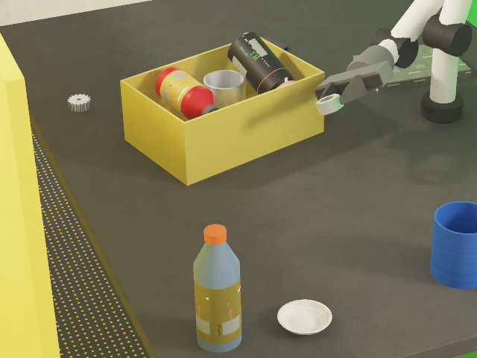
Depth estimate for the gear at (79, 103), please. -> Somewhere near 226 cm.
What distance is the bottle at (185, 93) from the camera at? -> Somewhere near 206 cm.
If you stretched a string from the gear at (79, 103) straight to the bowl at (304, 317), how long would it be? -> Straight line: 75 cm.
Let me know the depth of the nut at (329, 104). -> Roughly 196 cm.
